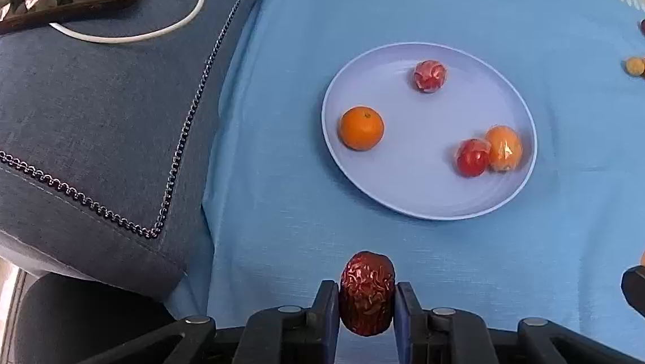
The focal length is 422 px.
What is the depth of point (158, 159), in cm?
28.5
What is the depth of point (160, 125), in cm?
29.1
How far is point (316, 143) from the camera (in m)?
0.380
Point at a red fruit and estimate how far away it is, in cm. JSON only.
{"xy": [430, 76], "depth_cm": 40.2}
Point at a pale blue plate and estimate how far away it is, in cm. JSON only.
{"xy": [380, 185], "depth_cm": 36.3}
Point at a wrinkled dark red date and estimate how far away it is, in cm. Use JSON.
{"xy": [368, 293], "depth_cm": 13.6}
